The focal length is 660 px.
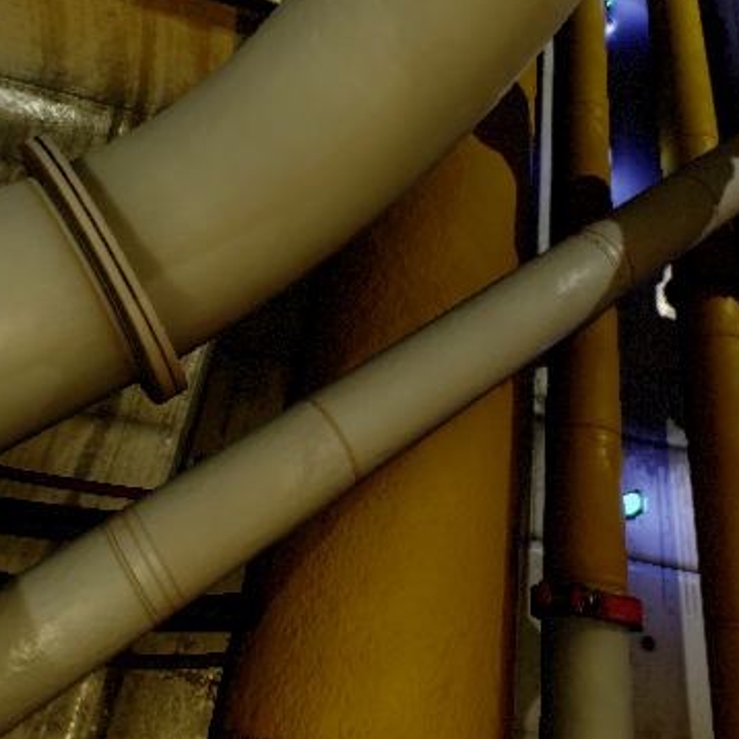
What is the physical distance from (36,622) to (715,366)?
2.26 meters

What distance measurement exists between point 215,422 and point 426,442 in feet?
3.08

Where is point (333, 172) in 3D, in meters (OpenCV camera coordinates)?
(-0.07, -0.41, 1.32)

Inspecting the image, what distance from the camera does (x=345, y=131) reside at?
4.19ft

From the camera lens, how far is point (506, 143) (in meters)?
2.26

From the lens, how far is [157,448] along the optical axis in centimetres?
187

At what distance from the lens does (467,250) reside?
6.59 feet

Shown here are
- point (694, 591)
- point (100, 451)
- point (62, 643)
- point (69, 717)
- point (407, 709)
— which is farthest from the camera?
point (694, 591)

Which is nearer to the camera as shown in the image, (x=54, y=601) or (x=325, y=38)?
(x=325, y=38)

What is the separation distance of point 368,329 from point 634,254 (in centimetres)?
84

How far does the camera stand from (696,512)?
7.70 feet

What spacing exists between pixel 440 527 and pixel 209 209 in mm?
945

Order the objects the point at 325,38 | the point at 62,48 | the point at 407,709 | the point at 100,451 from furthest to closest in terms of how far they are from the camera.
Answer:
the point at 62,48, the point at 100,451, the point at 407,709, the point at 325,38

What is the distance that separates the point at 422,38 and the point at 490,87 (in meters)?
0.20

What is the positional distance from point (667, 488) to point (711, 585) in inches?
19.7

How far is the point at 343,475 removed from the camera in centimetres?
158

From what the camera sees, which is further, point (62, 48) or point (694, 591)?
point (694, 591)

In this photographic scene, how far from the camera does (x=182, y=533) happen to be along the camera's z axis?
1.42 meters

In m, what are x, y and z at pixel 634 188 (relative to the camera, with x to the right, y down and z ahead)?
(1.34, -0.92, 3.23)

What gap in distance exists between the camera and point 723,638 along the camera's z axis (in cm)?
214

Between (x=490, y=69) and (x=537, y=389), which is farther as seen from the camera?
(x=537, y=389)

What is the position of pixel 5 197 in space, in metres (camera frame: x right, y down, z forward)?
(-0.73, -0.35, 1.28)

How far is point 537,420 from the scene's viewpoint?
2.65 meters
